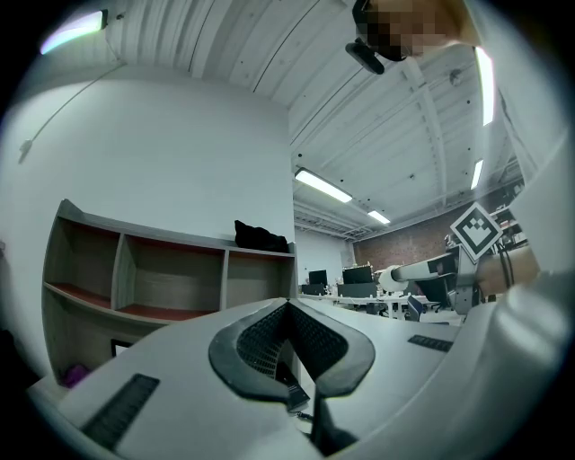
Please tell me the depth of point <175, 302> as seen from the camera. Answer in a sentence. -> In this image, the depth of point <175, 302> is roughly 35.0 centimeters.
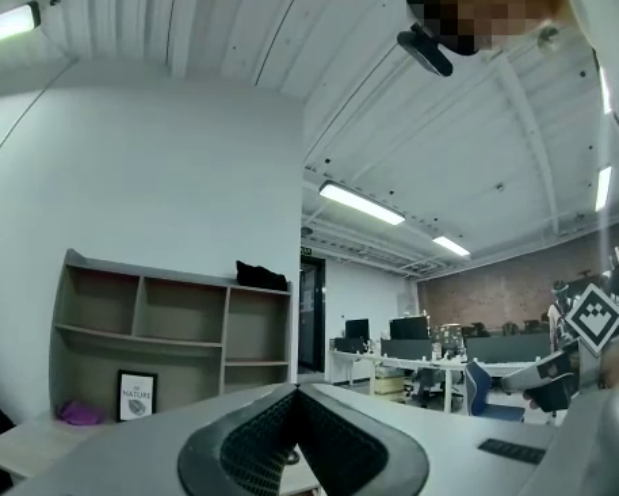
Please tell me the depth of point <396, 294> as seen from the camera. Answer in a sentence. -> In this image, the depth of point <396, 294> is roughly 515.7 centimeters.
